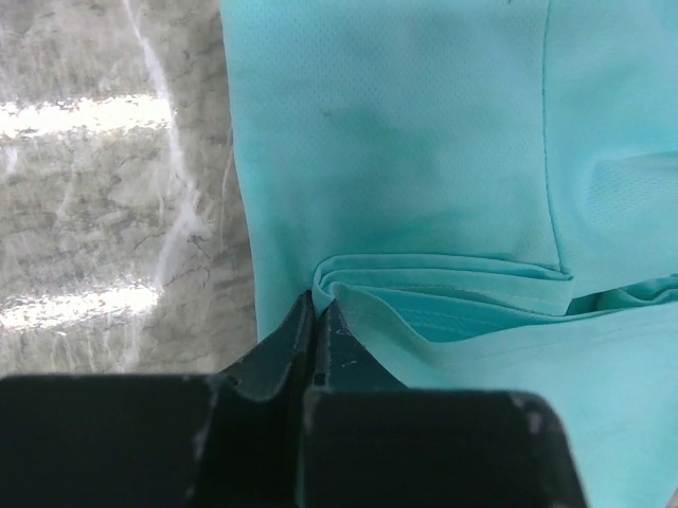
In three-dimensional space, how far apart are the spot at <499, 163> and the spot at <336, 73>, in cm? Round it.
6 centimetres.
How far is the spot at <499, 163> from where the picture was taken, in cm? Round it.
14 centimetres.
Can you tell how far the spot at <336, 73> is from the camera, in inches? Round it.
5 inches.
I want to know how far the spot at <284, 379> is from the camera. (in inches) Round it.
3 inches.
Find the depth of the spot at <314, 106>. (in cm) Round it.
13 centimetres.
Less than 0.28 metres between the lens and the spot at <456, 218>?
Yes.
